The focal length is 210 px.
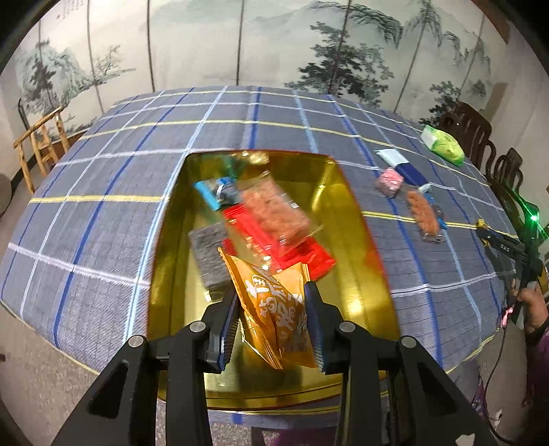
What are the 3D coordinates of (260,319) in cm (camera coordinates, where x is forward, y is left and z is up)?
(9.4, 0.6, -4.1)

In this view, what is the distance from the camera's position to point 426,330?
16.9cm

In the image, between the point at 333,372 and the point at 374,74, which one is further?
the point at 374,74

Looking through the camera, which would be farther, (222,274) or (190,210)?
(190,210)

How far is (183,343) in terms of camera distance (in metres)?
0.064

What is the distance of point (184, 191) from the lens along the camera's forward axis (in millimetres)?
206

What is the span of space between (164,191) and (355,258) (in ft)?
0.784

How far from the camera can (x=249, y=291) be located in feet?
0.330

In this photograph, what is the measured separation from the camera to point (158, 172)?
0.264 m

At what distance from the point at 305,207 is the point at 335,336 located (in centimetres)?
19.1

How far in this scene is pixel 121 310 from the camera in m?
0.153

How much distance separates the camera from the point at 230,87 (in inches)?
20.35

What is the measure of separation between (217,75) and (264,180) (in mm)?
1054

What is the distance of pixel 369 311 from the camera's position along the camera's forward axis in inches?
6.65

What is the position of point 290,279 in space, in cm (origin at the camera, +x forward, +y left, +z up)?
(12.0, -1.0, -2.7)

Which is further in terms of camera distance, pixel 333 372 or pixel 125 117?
pixel 125 117

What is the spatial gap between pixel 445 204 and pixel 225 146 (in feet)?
1.373

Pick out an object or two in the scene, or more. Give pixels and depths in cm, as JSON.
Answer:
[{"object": "gold tin", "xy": [360, 240], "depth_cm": 18.7}, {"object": "orange snack packet", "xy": [275, 308], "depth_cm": 9.9}, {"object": "blue wrapper", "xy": [213, 194], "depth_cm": 21.8}, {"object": "red packet", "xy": [309, 255], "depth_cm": 19.6}, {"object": "grey block", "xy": [208, 250], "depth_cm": 17.2}]
